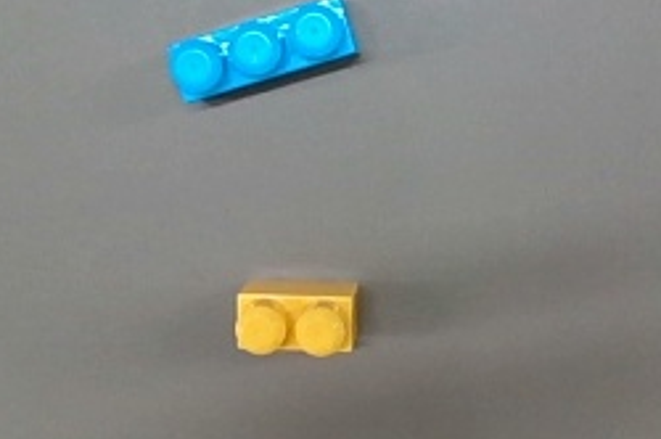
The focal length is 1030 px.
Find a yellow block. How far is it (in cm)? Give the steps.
Pixel: (305, 318)
Edge pixels: (239, 315), (355, 320)
Size in pixels = sqrt((355 - 239)**2 + (320 - 315)**2) = 116 px
Actual size ~ 6.1 cm
Depth = focal length * actual size / size in pixels = 1030 * 6.1 / 116 = 54.2 cm
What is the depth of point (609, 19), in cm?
56.0
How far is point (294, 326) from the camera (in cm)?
54.8
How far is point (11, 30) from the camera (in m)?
0.568
